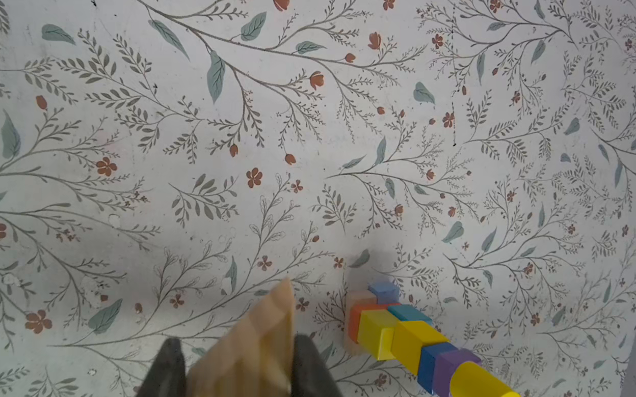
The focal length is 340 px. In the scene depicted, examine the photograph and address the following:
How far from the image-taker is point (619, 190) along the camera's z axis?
0.616m

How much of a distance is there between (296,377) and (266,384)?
0.010 m

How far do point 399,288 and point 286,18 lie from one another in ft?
0.949

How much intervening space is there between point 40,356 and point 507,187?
0.528 m

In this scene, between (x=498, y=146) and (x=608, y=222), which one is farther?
(x=608, y=222)

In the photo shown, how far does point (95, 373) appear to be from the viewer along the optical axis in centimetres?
27.3

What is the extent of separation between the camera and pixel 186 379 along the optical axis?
90mm

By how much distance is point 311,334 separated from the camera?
382 millimetres

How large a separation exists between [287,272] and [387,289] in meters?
0.117

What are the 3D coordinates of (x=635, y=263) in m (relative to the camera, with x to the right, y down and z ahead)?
(0.476, 0.086, 0.674)

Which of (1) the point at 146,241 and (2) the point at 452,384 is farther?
(2) the point at 452,384

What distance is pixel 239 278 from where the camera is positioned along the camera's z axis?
1.065 feet

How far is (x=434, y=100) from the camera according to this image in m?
0.405

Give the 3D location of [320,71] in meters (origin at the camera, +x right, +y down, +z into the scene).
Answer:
(-0.001, -0.114, 0.325)

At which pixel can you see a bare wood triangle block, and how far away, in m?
(249, 387), 0.089 m

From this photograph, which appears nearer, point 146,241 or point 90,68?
point 90,68

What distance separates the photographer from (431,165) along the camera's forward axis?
42.1 centimetres

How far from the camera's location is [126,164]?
0.251 metres
